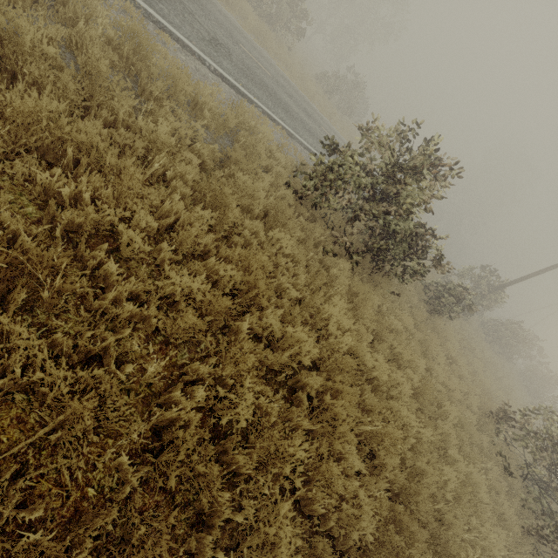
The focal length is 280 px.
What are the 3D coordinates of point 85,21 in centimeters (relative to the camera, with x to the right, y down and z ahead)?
(-306, -408, 442)

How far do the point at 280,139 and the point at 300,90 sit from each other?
1063cm

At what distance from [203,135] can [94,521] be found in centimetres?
565

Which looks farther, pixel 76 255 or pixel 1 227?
pixel 76 255

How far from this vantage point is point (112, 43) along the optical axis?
15.2 feet

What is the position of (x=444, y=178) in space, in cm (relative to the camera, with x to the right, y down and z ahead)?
(391, -238, 660)

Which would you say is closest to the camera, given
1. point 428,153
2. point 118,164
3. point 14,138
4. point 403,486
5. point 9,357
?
point 9,357

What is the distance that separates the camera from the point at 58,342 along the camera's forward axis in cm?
230

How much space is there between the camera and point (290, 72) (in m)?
17.8

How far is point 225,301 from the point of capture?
3361 mm

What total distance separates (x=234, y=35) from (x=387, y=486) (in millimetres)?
14486

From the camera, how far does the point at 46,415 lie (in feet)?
7.08

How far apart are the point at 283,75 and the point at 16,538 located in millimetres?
18098

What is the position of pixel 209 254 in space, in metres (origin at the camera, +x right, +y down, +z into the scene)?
(-1.03, -0.37, 4.16)

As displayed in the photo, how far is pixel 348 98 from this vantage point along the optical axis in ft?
87.1

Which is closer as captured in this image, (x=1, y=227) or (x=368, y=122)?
(x=1, y=227)

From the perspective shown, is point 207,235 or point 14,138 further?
point 207,235

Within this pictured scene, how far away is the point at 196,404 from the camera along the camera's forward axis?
269cm

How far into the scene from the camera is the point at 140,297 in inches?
120

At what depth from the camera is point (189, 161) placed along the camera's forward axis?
197 inches

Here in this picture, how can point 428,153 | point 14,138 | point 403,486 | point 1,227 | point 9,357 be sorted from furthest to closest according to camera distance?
point 428,153 > point 403,486 > point 14,138 > point 1,227 > point 9,357

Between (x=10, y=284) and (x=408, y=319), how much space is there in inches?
345

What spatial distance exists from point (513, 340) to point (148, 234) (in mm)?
29118
